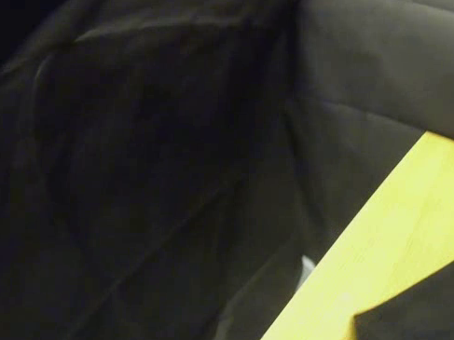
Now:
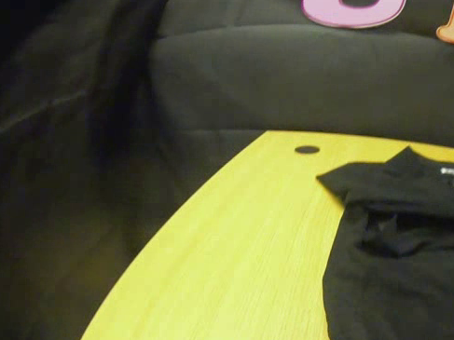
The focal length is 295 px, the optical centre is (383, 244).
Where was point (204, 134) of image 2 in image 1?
[346, 112]
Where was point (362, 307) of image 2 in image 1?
out of view
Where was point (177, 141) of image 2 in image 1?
[310, 110]
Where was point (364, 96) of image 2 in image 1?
out of view
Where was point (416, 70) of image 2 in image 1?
out of view
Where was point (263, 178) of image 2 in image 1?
out of view
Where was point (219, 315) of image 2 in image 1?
out of view
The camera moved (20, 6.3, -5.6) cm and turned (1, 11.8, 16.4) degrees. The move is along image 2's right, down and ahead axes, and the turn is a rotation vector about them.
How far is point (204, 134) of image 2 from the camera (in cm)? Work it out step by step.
Match in image 1: (346, 112)
Lens distortion: too large to triangulate
Depth by eye ≈ 68.7 cm
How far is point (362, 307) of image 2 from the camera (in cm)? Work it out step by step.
Match in image 1: out of view, so can't triangulate
Depth by eye ≈ 26.0 cm
